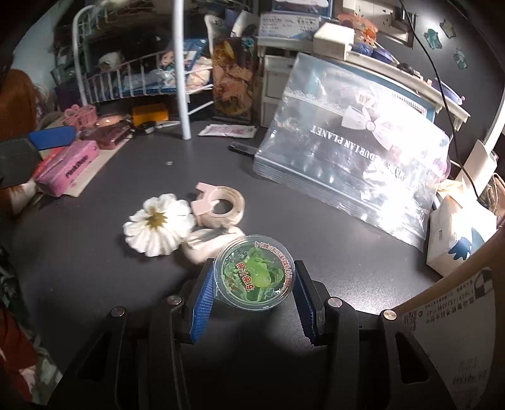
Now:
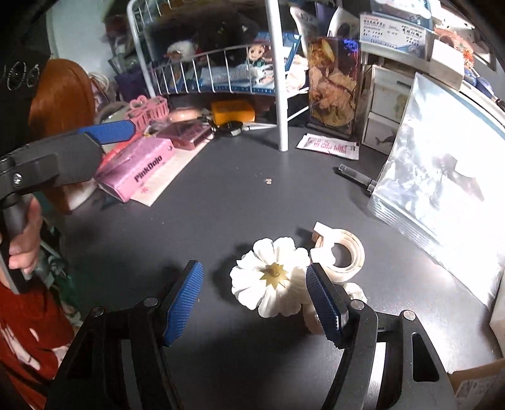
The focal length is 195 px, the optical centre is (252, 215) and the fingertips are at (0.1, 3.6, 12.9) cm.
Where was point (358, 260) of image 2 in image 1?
[236, 207]
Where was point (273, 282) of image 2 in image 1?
[155, 225]
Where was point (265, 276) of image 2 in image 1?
[149, 222]
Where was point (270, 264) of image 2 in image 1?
[153, 214]
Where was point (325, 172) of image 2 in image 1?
[221, 151]
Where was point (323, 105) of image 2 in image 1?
[225, 98]
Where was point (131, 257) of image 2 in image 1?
[60, 239]
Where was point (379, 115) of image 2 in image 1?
[273, 98]
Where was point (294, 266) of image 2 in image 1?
[176, 214]
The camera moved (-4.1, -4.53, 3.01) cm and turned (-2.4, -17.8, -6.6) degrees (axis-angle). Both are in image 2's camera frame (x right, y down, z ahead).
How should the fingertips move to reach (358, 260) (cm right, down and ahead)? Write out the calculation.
Same point in image 1: (236, 207)
Lens distortion: too large to triangulate
Depth ≈ 12.9 cm
Right of the camera ≈ 8.1 cm
Down from the camera ≈ 3.4 cm
Offset = (right, down, depth) − fingertips = (8.1, 3.4, 12.9) − (0.1, 3.6, 12.9) = (8.0, -0.2, 0.0) cm
Is that point where the fingertips would close? no
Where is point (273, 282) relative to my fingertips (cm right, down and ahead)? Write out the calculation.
Same point in image 1: (155, 225)
Lens distortion: small
With the camera's turn undone = (155, 225) rotated by (2.4, 17.8, 6.6) degrees = (222, 209)
Shift in y = 209 − 282 = -73 px
Pixels from centre = 209 − 215 = -6 px
Depth = (focal length × move down − pixels from centre × move ahead) / shift = (195 × (-4.53) − (-6) × 3.01) / (-73) = (-883.35 − (-18.06)) / (-73) = -865.29 / (-73) = 11.9 cm
Right of the camera ≈ 1.3 cm
Down from the camera ≈ 4.3 cm
Offset = (right, down, depth) − fingertips = (1.3, 4.3, 11.9) − (0.1, 3.6, 12.9) = (1.2, 0.7, -1.0) cm
Is that point where the fingertips would close? yes
